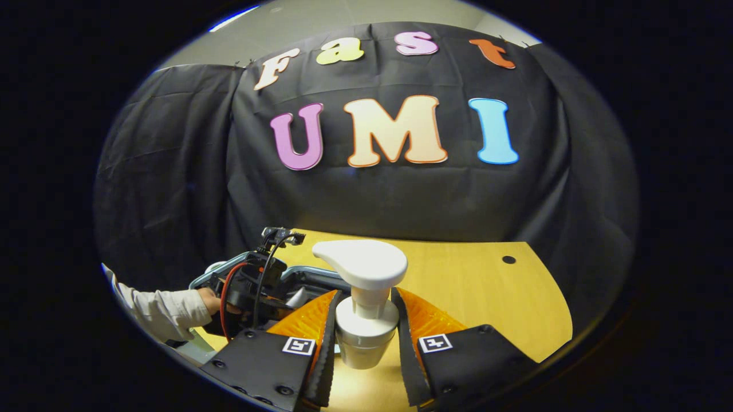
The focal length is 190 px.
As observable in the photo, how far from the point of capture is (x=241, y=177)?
2.761 feet

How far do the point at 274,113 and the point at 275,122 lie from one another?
0.071 metres

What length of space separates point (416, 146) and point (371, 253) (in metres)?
0.614

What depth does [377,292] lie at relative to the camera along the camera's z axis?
0.085 m

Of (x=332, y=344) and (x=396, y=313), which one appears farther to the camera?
(x=396, y=313)

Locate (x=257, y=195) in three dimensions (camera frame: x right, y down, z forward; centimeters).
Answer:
(-60.0, -9.9, 86.2)

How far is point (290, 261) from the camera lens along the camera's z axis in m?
0.597

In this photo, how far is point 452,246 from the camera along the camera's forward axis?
0.667 meters

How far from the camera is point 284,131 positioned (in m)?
0.685

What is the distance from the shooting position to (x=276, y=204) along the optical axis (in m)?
0.871

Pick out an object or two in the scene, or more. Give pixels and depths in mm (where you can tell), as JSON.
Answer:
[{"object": "light sleeve", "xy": [161, 312]}, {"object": "white pump bottle", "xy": [366, 335], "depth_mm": 88}, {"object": "table", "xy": [458, 286], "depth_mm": 443}, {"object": "suitcase", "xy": [215, 269]}]

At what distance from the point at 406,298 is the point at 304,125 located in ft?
2.585

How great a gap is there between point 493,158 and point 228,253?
1.517 meters

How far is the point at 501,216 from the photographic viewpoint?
59.4 cm

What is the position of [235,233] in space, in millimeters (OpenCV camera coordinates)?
(-860, 166, 953)

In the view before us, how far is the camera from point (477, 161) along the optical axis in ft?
1.825

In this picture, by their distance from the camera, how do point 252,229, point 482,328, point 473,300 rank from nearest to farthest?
point 482,328, point 473,300, point 252,229

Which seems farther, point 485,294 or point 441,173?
point 441,173
